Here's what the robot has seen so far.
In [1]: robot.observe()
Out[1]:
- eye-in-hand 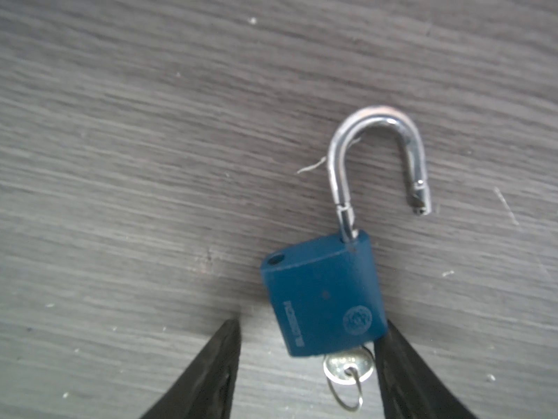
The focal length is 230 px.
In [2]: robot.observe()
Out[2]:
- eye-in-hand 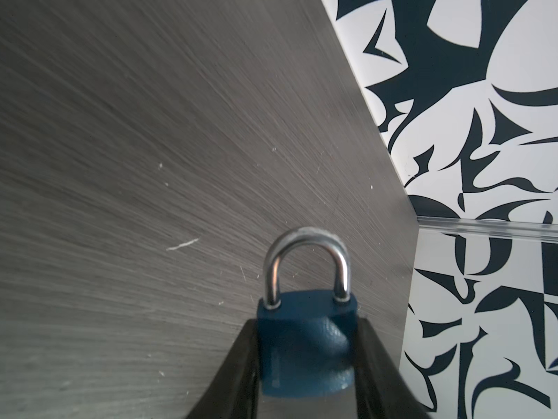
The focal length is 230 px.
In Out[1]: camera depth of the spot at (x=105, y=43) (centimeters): 8
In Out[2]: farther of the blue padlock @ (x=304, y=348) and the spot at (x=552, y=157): spot at (x=552, y=157)
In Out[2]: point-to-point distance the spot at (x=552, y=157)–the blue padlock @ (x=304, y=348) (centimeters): 63
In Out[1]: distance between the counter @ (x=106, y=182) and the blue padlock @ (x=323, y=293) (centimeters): 8
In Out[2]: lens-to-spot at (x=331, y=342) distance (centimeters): 8
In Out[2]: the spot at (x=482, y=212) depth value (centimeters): 61
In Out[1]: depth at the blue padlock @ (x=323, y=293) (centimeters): 8
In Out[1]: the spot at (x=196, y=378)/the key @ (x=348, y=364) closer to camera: spot at (x=196, y=378)
